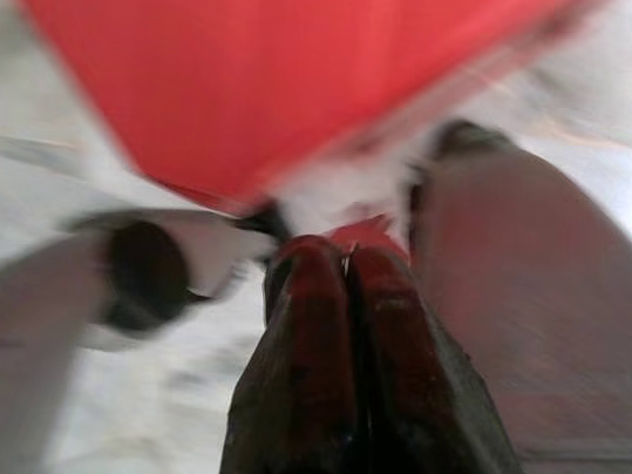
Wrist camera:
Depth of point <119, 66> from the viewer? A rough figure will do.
Estimated at 20 cm.

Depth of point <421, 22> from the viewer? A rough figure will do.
Estimated at 16 cm.

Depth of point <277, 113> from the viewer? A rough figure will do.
Estimated at 19 cm.

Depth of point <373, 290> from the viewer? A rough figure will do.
Estimated at 7 cm.

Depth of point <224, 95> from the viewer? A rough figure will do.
Estimated at 19 cm.

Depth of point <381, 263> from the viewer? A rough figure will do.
Estimated at 8 cm.

